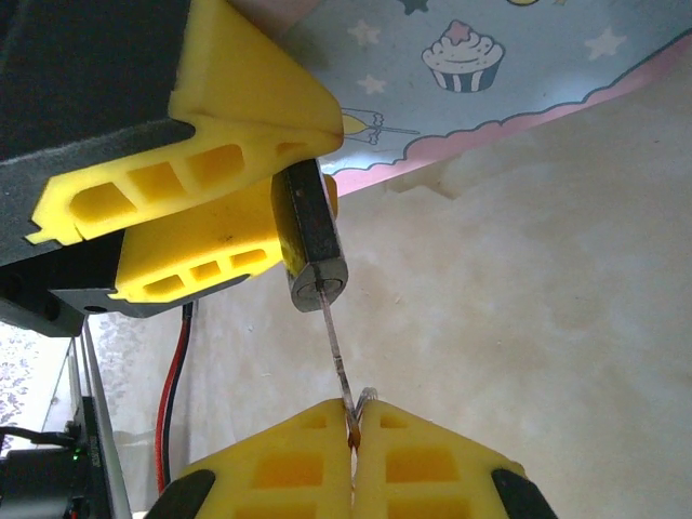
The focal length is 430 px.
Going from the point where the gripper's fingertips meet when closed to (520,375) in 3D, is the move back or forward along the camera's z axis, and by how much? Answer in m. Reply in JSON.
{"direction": "forward", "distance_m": 0.019}

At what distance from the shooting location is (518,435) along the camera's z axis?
4.32 inches

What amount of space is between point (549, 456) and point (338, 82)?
0.107 metres

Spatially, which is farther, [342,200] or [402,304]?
[342,200]

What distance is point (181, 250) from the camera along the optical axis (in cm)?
11.1

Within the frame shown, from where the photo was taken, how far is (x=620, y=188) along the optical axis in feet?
0.342

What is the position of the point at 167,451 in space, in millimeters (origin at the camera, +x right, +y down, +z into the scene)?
(-106, 111, 250)

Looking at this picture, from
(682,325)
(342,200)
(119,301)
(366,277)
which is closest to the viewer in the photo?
(682,325)

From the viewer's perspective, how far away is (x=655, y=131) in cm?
10.1

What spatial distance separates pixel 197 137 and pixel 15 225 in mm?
36

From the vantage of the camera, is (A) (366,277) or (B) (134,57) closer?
(B) (134,57)

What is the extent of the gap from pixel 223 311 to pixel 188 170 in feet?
0.637

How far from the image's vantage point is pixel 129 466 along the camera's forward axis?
0.328 m

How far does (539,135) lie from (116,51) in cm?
11.0

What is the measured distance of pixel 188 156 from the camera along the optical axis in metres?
0.075

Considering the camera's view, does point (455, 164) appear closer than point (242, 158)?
No

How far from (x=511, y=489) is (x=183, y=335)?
25.7 cm

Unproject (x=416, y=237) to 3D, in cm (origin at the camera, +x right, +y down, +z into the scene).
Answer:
(2.5, -1.0, 15.2)

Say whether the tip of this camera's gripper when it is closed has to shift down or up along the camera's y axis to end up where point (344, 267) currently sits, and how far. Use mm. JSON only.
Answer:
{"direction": "up", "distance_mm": 35}

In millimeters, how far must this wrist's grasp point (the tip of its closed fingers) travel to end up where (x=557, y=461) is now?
52

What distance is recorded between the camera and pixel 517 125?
0.400ft

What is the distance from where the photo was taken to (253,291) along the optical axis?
23.7 centimetres

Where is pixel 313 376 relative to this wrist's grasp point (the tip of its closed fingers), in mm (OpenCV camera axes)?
(-15, 12, 86)

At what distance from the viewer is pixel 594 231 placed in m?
0.106

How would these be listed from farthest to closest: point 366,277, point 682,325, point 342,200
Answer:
point 342,200 → point 366,277 → point 682,325

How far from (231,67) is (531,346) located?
9.7cm

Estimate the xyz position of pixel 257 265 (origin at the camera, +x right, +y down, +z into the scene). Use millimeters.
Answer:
(-26, 0, 123)
